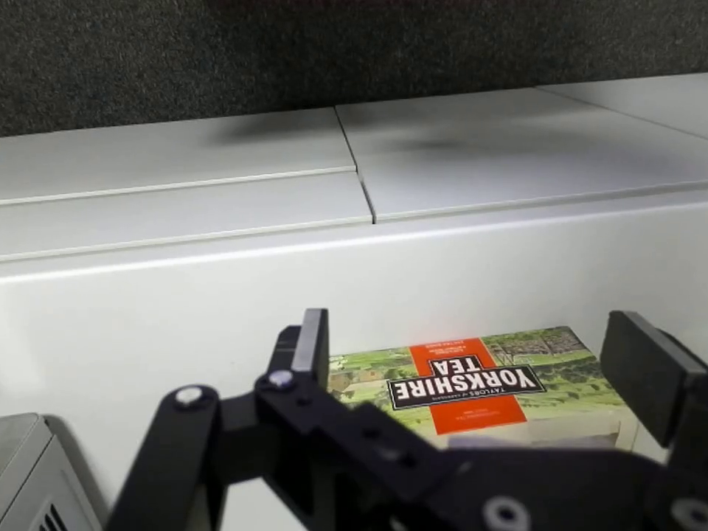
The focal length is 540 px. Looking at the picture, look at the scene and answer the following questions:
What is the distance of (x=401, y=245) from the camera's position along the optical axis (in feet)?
1.494

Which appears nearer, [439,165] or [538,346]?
[538,346]

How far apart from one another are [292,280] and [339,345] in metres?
0.078

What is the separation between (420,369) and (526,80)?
64.1cm

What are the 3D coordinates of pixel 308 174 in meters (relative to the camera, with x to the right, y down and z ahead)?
(-0.048, -0.098, 0.582)

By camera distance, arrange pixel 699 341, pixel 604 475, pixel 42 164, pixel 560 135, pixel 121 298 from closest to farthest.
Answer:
pixel 604 475 → pixel 121 298 → pixel 699 341 → pixel 560 135 → pixel 42 164

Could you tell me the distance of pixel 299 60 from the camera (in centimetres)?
85.7

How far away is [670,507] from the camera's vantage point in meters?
0.079

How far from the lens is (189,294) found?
45.7 centimetres

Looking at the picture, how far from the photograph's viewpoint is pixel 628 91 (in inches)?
33.03

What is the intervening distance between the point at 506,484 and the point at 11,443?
0.489m

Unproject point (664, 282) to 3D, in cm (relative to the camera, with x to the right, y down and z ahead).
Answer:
(28.8, 1.6, 49.2)

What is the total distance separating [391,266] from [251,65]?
538 mm

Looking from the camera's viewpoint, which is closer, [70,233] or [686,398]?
[686,398]

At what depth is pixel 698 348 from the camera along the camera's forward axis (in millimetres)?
518

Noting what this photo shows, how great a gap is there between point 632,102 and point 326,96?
18.27 inches

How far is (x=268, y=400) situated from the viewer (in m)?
0.108

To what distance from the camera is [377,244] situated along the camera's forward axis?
453mm

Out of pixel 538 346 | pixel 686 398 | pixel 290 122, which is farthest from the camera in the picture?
pixel 290 122

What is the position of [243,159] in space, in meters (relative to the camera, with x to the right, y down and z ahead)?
(-0.129, -0.125, 0.641)

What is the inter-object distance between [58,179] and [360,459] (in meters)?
0.650

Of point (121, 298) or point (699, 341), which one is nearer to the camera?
point (121, 298)

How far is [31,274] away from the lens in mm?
441
